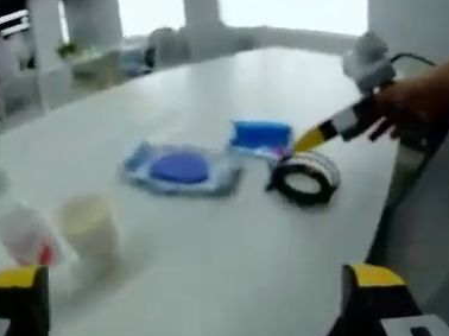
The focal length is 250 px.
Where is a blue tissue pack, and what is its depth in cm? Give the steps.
Pixel: (164, 169)
Edges: (121, 164), (238, 176)
Size in pixels = √((238 − 121)² + (176 − 164)²) = 118 px
Physical size ≈ 21.6 cm
Depth = focal length × physical size / size in pixels = 250 × 21.6 / 118 = 45.8 cm
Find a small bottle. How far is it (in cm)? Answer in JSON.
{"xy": [21, 229], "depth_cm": 19.7}
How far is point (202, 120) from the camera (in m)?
0.67
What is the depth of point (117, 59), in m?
2.96
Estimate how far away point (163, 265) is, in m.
0.29
